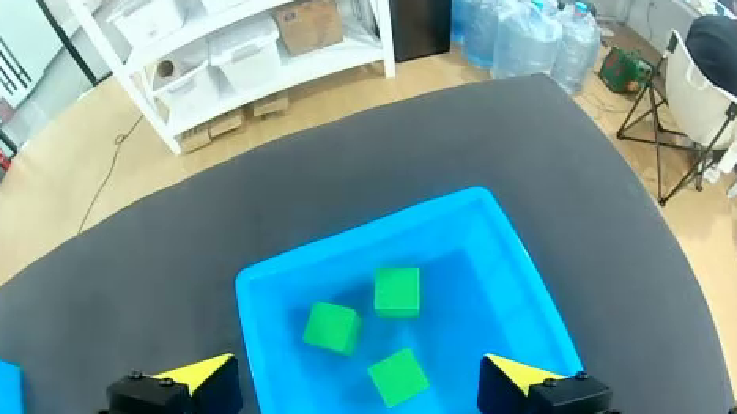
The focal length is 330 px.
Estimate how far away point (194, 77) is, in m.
1.110
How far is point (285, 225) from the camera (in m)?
0.291
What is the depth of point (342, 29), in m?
1.292
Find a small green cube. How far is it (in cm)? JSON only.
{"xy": [334, 325], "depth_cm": 21.5}
